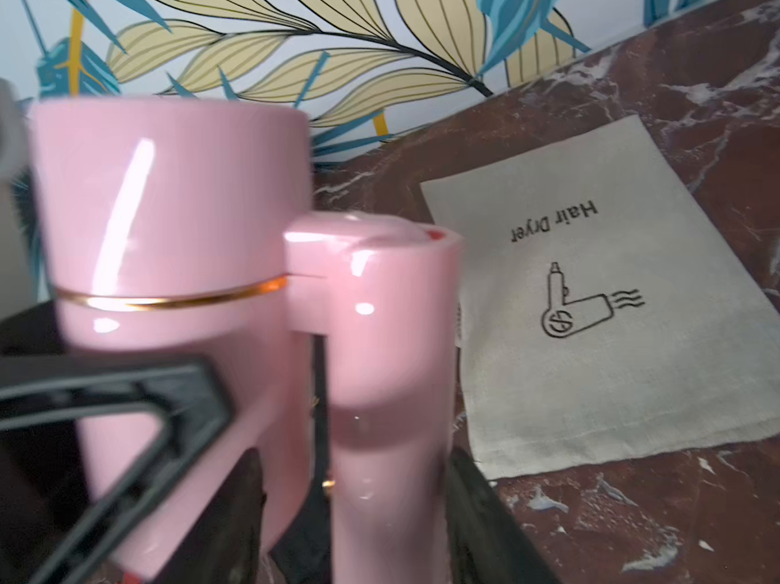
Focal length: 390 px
How much more must the gripper move forward for its fingers to be level with the beige bag at (613, 295) in cm? Roughly is fine. Answer in JSON. Answer: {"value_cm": 19}
The beige bag at (613, 295) sits on which side of the fingers, left or right? Answer in JSON. Answer: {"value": "right"}
